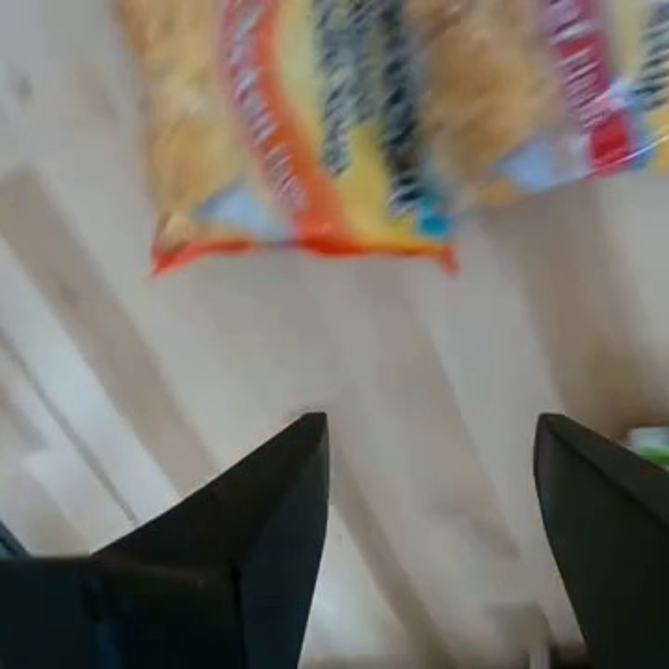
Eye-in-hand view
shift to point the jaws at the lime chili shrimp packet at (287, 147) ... left by 4 centimetres and up by 4 centimetres
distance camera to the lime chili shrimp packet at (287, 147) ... 20 centimetres
